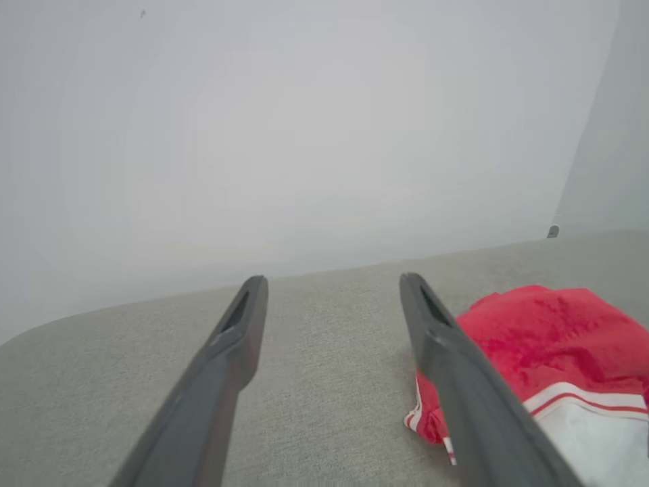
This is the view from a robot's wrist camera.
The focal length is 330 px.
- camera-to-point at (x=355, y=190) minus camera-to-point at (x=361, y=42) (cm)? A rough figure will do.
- 11 centimeters
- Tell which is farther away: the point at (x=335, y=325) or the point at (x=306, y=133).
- The point at (x=306, y=133)
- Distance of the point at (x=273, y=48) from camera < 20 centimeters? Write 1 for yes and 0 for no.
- 0
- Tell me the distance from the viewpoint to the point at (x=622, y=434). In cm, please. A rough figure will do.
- 21 centimeters
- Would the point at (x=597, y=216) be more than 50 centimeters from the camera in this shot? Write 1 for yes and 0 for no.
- 1
